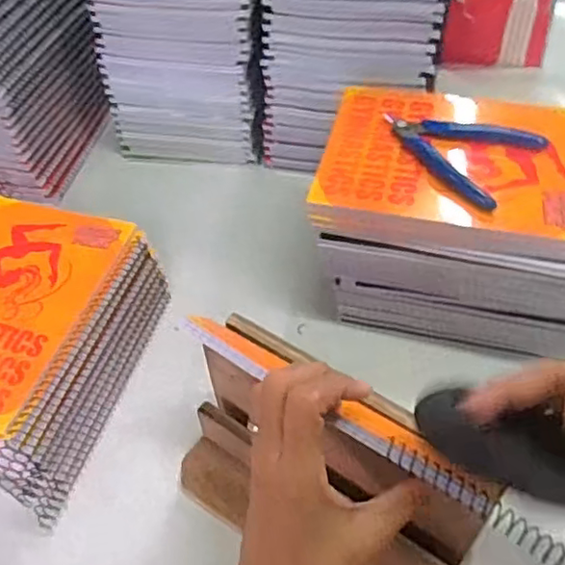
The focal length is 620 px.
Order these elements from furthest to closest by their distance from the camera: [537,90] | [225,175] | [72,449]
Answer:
[537,90], [225,175], [72,449]

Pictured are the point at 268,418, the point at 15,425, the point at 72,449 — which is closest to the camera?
the point at 268,418

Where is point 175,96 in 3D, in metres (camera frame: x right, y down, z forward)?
(-0.110, -0.192, 0.625)

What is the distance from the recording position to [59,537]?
441 mm

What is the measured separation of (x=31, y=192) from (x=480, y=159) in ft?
1.47

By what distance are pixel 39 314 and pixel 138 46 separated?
0.29 metres

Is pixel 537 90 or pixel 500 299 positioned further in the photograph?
pixel 537 90

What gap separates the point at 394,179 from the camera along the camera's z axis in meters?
0.47

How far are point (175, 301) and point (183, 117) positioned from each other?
0.21 m

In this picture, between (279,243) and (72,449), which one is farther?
(279,243)

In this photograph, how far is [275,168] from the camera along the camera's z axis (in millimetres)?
670

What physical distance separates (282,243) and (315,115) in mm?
132

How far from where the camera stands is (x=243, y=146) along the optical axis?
65.8 cm

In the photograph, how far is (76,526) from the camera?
44.4 cm

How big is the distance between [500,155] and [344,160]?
0.12 metres

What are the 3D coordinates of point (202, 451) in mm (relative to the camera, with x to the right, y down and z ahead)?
(-61, 128, 470)

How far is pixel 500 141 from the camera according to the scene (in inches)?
18.91

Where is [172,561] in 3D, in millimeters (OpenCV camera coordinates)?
(-78, 198, 442)

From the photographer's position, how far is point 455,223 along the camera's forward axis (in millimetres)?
438

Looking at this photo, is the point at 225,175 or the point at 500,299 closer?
the point at 500,299

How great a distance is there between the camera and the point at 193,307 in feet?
1.84

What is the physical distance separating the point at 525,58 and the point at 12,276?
63.3 centimetres

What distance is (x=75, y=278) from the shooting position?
1.578ft
